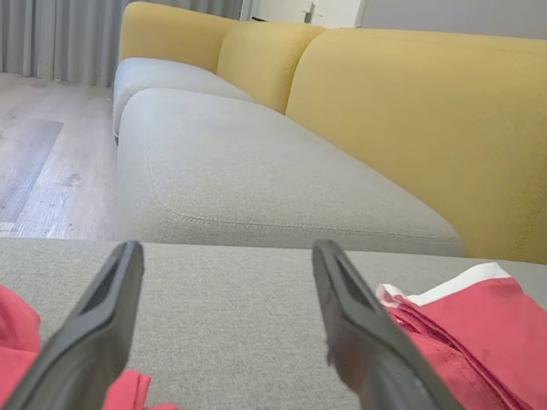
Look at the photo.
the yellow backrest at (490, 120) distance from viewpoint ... 82.2cm
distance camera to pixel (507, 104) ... 79.5cm
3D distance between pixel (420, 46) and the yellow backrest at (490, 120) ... 33.5cm
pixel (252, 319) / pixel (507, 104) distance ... 69.0cm
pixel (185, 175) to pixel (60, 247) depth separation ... 32.1cm
